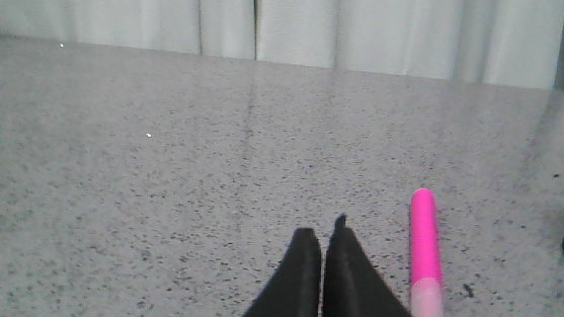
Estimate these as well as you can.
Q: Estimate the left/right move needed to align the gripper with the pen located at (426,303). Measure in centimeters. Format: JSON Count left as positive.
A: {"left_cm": -5.0}
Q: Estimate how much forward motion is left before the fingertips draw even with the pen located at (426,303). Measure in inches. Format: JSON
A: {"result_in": 3.7}
